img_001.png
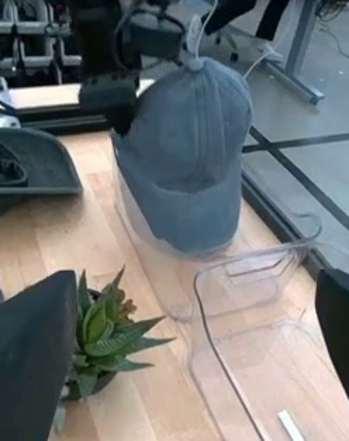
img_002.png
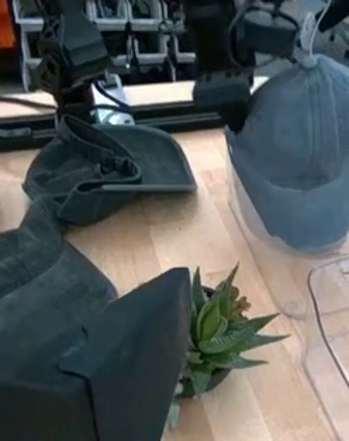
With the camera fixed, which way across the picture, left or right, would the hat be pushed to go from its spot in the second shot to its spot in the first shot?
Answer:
Left
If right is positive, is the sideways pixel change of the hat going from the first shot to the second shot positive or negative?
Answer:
Positive
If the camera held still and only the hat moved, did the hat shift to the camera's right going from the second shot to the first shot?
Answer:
No
